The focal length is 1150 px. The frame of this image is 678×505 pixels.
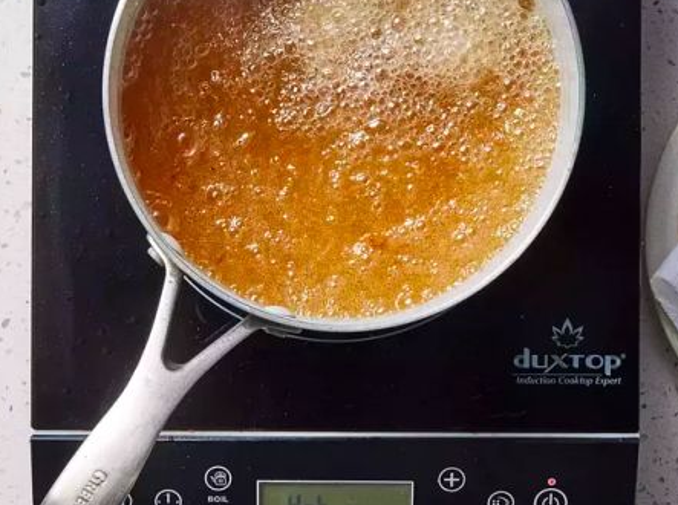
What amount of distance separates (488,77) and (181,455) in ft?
1.10

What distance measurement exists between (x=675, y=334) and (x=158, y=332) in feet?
1.20

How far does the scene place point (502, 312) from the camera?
0.79 m

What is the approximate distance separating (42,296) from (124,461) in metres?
0.17

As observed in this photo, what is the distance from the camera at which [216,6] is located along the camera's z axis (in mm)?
722

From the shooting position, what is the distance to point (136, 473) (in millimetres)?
686

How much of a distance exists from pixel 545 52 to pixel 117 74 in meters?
0.27

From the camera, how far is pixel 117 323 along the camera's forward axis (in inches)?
31.6

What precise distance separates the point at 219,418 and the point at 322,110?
23cm

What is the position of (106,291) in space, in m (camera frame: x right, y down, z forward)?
(-0.16, 0.03, 0.80)

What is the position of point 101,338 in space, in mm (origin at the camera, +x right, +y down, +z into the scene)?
(-163, 59, 805)

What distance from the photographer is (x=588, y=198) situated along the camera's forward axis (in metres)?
0.79

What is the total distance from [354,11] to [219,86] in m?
0.10

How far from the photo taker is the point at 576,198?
0.79 metres

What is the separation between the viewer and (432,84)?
28.4 inches

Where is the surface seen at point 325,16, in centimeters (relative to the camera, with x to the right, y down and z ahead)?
(-1, -15, 73)

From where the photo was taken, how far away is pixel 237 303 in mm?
664

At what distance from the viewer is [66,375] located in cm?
81
